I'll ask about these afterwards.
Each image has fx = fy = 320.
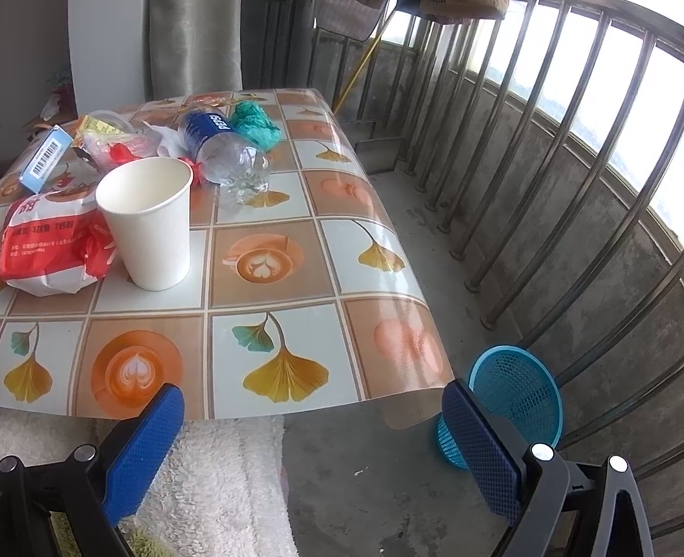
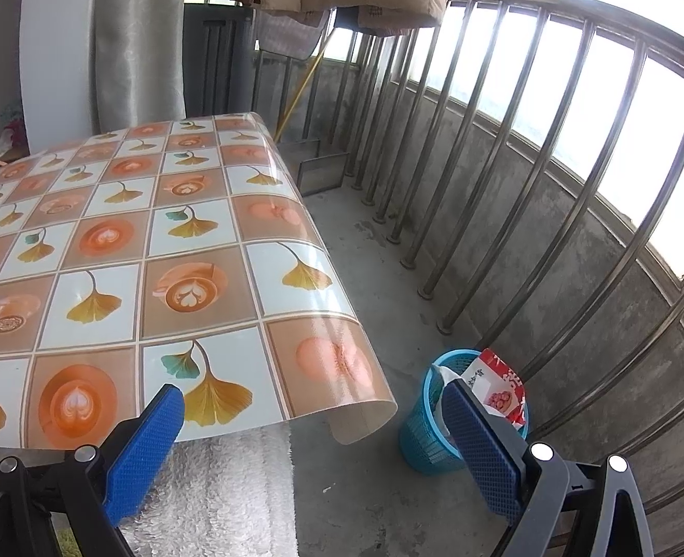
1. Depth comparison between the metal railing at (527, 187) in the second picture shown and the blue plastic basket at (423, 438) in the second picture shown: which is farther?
The metal railing
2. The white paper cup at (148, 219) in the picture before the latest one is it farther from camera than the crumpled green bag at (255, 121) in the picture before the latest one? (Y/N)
N
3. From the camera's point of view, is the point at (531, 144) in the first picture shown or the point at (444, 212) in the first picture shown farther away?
The point at (444, 212) in the first picture shown
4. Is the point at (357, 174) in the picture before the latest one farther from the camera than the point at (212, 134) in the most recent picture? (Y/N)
N
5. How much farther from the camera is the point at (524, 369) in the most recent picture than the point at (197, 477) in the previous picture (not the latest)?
50.4 centimeters
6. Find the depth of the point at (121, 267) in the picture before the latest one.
22.4 centimeters
